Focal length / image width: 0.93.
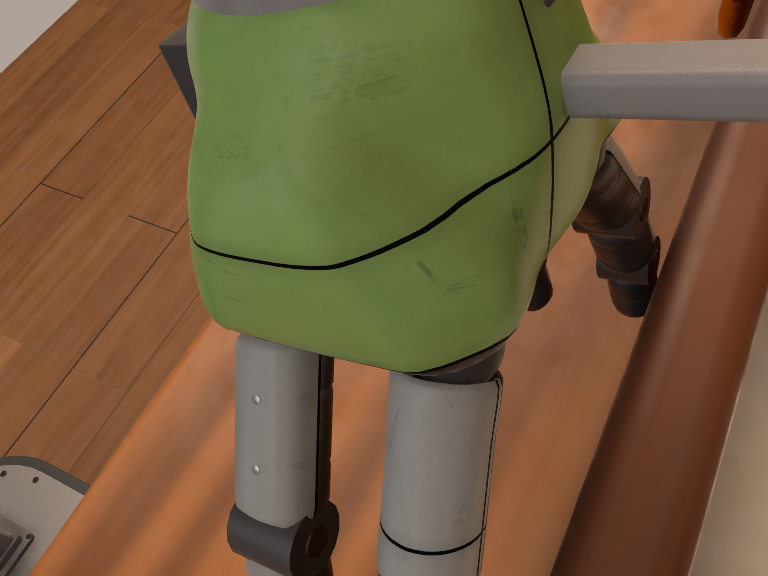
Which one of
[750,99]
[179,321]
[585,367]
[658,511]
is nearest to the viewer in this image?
[750,99]

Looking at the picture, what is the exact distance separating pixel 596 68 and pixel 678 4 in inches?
19.17

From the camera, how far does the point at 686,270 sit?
19.5 centimetres

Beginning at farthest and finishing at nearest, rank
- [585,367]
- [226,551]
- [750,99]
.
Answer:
[585,367], [226,551], [750,99]

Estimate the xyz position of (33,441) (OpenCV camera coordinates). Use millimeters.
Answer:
(-609, 267, 1248)

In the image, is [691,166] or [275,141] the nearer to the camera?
[275,141]

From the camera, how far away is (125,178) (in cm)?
157.7

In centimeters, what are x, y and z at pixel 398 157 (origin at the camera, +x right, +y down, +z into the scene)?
(0.2, -1.8, 10.1)

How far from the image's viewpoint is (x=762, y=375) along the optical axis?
279 millimetres

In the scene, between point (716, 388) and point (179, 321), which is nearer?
point (716, 388)

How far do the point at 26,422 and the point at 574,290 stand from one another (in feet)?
3.820

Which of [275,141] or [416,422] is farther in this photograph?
[416,422]

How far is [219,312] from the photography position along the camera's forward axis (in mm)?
126

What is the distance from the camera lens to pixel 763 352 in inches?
11.18

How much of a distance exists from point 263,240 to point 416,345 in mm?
27

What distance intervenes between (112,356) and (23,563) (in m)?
0.501

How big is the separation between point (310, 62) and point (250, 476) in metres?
0.087

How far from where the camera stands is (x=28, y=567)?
0.870 m

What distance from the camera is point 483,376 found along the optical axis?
0.121 metres

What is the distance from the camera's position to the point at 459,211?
10.4 cm

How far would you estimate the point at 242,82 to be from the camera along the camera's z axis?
10.2cm

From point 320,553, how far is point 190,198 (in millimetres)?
84

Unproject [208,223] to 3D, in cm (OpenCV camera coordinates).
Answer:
(-2.7, -1.0, 10.9)
